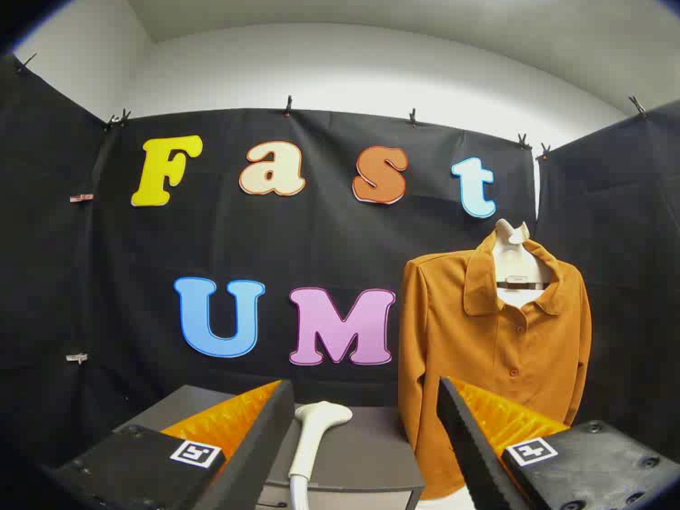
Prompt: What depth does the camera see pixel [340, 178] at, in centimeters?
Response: 106.7 centimeters.

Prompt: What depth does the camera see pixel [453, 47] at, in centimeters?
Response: 129.0 centimeters.

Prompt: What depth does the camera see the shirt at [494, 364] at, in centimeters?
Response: 44.6 centimeters.

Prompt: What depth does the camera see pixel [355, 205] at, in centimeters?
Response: 106.0 centimeters.

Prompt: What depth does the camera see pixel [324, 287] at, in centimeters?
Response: 101.0 centimeters.

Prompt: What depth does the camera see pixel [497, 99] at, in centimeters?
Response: 126.5 centimeters.

